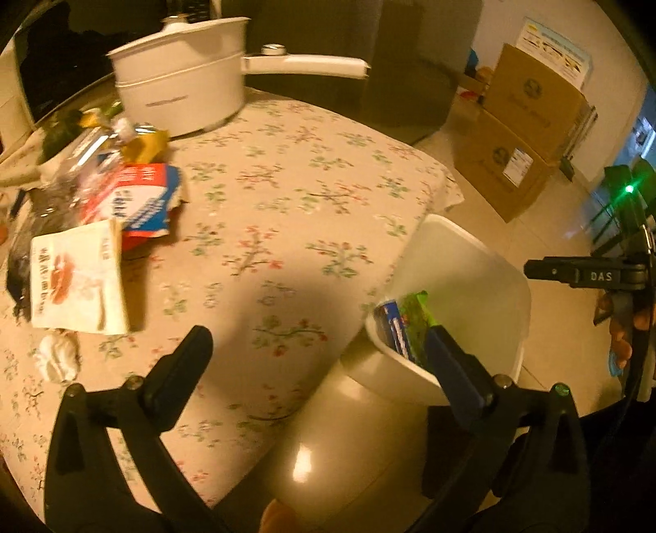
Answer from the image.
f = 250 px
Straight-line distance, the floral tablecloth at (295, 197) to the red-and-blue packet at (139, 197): 16.4 cm.
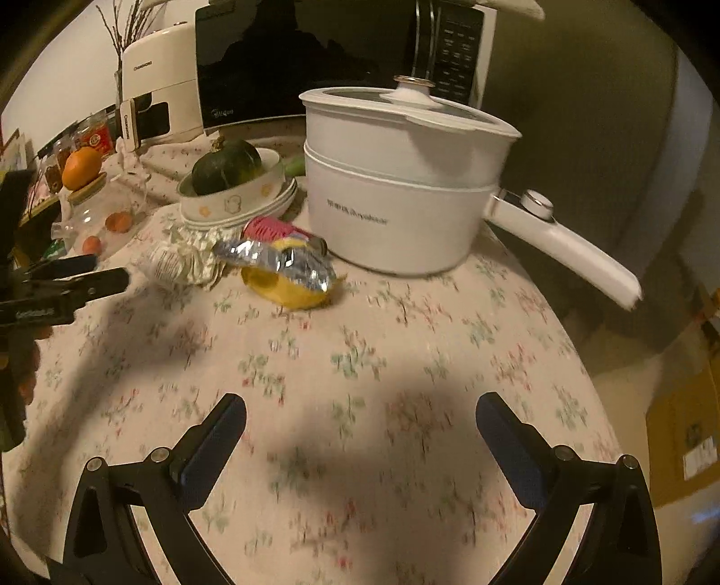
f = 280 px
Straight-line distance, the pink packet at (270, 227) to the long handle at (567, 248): 30.9 cm.
